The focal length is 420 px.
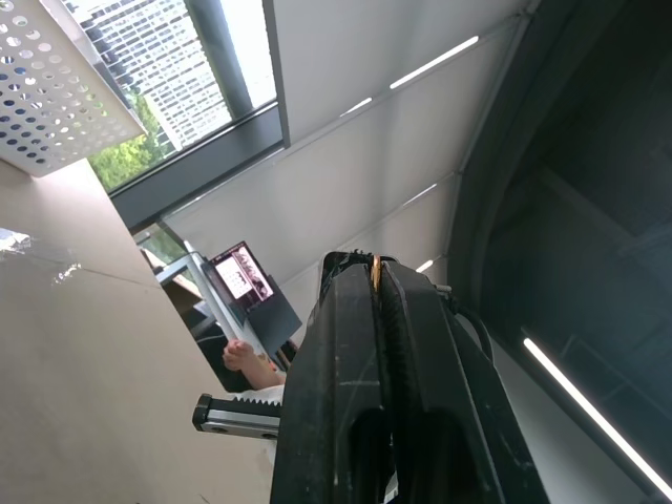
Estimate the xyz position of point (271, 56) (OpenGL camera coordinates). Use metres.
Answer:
(-0.182, 0.572, -1.186)

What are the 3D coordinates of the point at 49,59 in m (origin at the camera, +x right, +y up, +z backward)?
(-0.222, 0.153, -0.319)

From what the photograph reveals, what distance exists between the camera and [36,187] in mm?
372

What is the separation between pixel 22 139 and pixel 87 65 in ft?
0.275

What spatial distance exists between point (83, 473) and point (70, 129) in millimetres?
298

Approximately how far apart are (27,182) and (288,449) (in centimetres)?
41.3

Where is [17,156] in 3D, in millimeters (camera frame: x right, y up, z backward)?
(-274, 85, -354)

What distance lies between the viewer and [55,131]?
0.365 meters

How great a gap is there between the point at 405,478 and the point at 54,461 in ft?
0.724

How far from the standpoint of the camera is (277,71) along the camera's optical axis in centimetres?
124.8

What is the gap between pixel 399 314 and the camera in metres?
0.073

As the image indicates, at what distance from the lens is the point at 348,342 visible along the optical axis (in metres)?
0.066

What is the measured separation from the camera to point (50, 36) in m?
0.297

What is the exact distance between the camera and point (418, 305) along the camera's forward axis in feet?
0.243

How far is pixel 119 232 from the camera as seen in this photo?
567mm

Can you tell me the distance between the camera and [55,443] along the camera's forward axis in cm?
21.4

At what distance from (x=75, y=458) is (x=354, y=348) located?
235 millimetres
